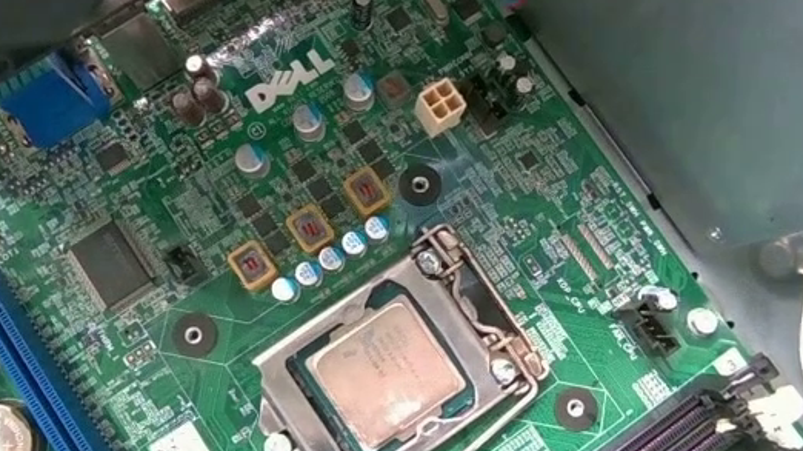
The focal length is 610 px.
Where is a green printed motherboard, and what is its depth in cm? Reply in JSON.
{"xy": [149, 240], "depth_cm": 16.9}
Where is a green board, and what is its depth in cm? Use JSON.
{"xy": [560, 234], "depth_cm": 17.3}
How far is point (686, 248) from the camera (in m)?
0.180
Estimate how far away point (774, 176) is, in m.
0.136
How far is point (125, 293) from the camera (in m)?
0.165
